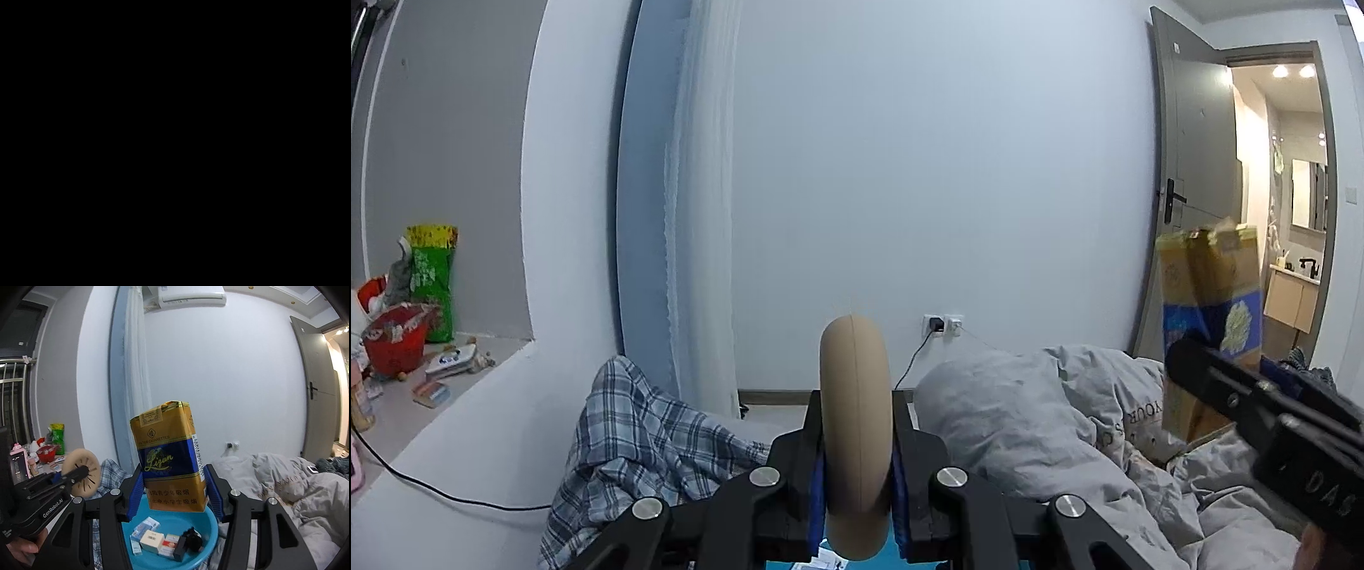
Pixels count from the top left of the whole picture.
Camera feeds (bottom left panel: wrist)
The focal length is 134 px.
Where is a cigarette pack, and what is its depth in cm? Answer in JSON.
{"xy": [172, 458], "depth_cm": 9.4}
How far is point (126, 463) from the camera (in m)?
0.968
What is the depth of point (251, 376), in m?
1.206
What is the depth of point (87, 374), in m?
0.660
